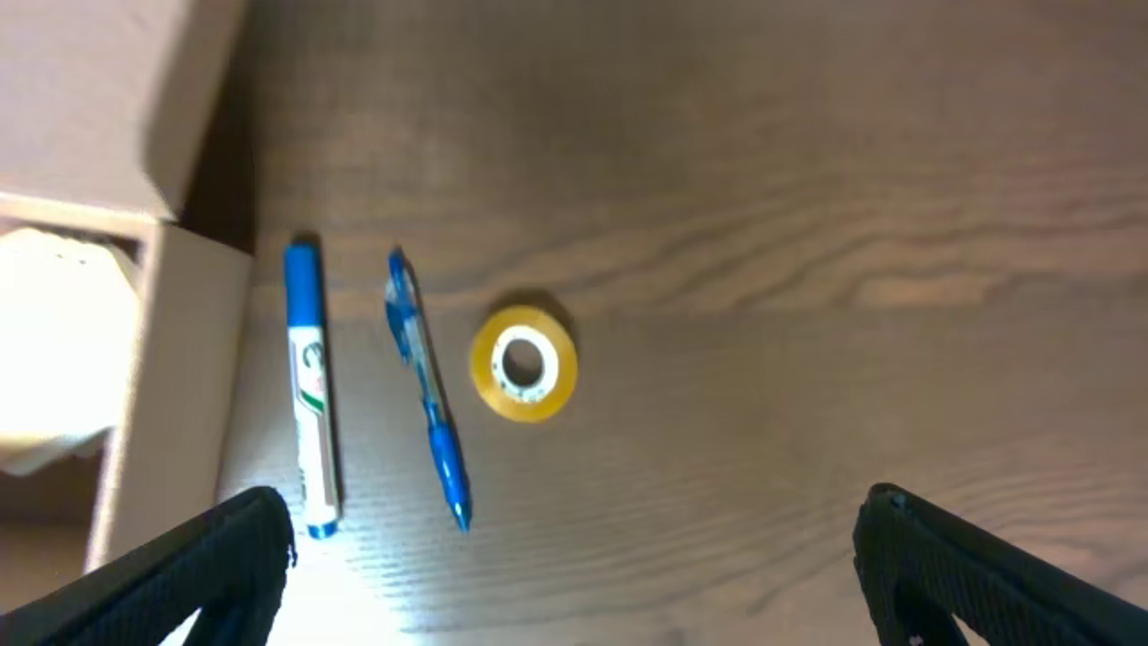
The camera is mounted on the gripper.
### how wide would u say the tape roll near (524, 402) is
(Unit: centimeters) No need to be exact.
6

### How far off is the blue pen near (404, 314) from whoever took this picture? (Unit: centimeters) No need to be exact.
29

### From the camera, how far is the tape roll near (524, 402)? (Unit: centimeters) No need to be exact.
29

